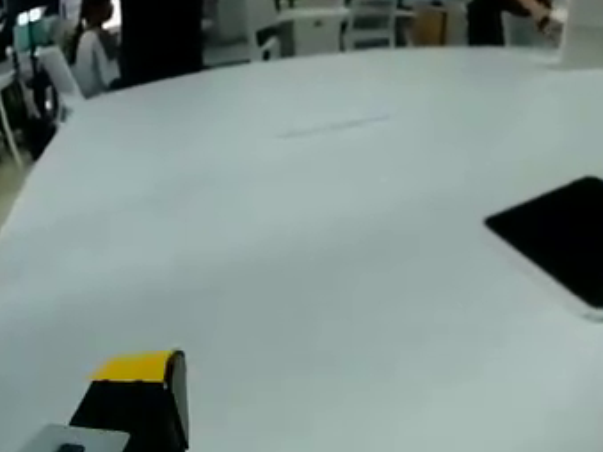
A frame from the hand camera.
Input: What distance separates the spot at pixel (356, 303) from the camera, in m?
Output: 0.297 meters.
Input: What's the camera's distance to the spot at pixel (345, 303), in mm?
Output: 298 millimeters.
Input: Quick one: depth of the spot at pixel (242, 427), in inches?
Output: 8.6 inches.
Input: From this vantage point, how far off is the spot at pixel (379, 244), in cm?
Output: 35.3 centimeters.
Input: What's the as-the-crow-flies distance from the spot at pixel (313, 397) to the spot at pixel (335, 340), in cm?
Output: 5.0 centimeters.
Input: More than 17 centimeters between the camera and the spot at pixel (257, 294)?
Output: Yes.
